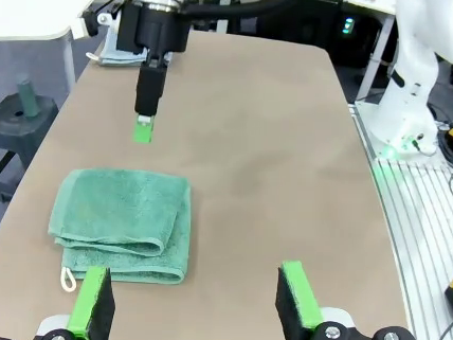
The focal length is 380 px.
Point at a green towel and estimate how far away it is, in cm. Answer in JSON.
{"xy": [124, 238], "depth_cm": 49.8}
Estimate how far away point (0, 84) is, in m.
2.35
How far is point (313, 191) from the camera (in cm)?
61.5
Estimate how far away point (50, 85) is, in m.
2.33
